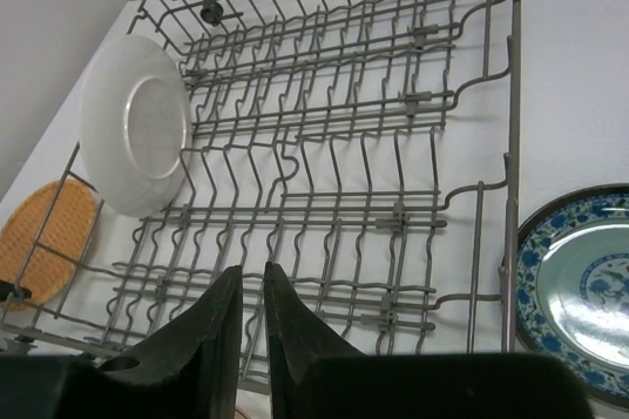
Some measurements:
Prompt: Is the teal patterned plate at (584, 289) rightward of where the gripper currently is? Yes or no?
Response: Yes.

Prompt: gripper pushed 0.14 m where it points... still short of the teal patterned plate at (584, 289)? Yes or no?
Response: No.

